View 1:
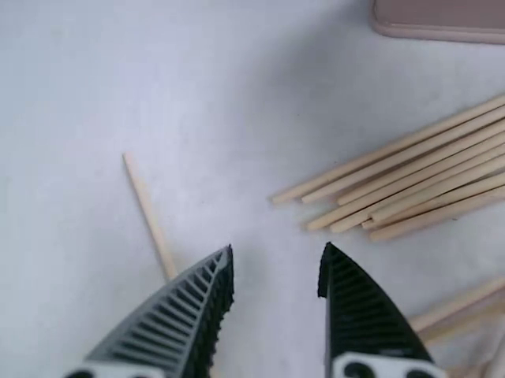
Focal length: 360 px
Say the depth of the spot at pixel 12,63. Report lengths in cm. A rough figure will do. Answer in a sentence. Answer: That's 31 cm.
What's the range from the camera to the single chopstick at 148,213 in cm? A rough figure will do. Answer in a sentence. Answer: It's 21 cm away.
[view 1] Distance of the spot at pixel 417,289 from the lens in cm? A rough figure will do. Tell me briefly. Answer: Somewhere near 16 cm.
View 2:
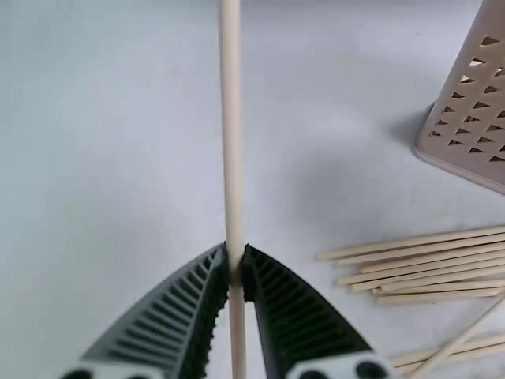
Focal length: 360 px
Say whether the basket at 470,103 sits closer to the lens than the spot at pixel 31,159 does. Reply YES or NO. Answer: YES
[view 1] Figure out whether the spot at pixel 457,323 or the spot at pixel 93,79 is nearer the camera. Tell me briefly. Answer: Going with the spot at pixel 457,323.
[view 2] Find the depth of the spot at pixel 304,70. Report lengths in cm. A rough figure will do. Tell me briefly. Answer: 37 cm or so.
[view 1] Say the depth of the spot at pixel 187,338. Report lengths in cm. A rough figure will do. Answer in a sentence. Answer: I'd estimate 9 cm.
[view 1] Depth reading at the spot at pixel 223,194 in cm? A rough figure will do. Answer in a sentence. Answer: It's about 21 cm away.
